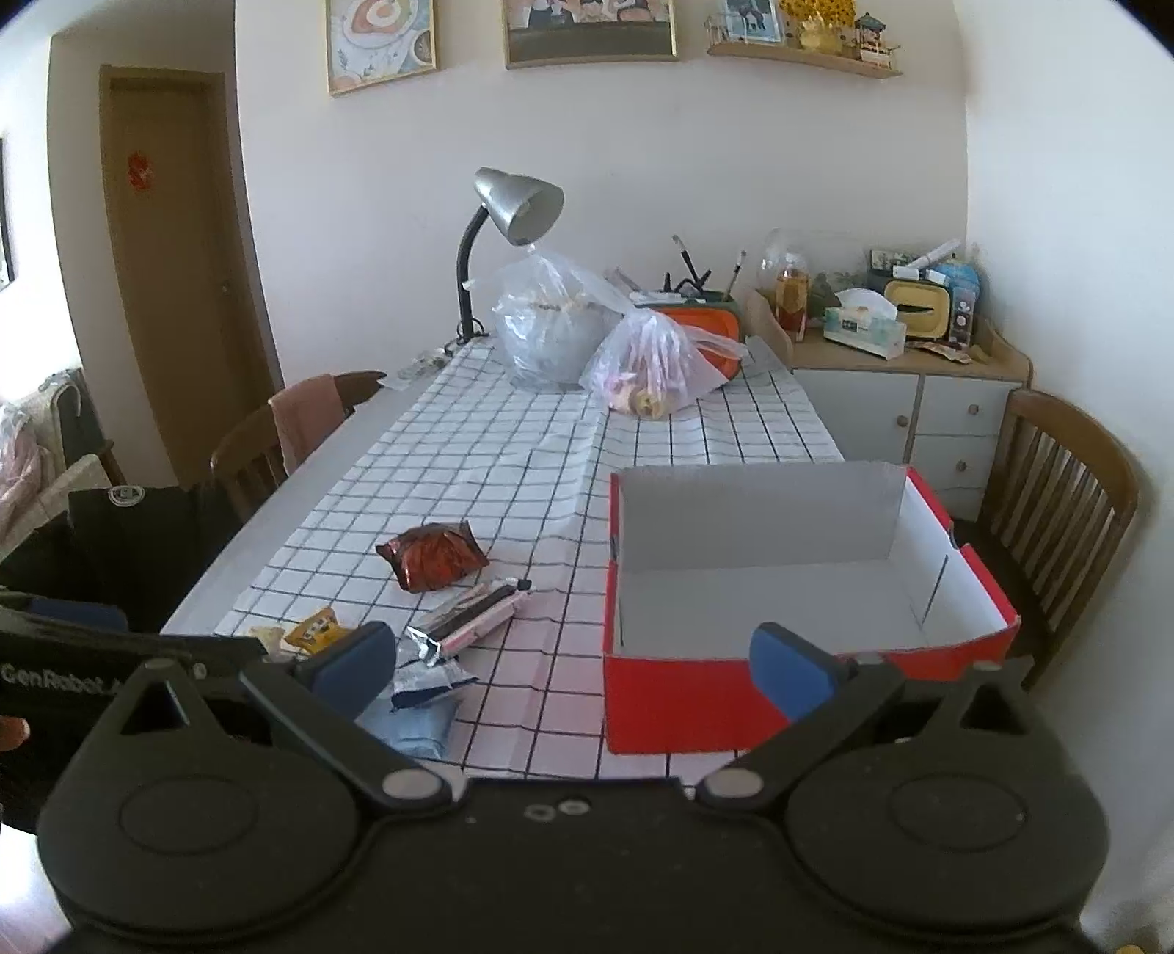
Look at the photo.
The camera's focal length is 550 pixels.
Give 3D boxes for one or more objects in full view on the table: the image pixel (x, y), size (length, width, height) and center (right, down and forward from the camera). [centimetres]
- silver snack package: [439, 636]; [12.0, 4.5, 3.2]; [-9.4, 11.8, 44.3] cm

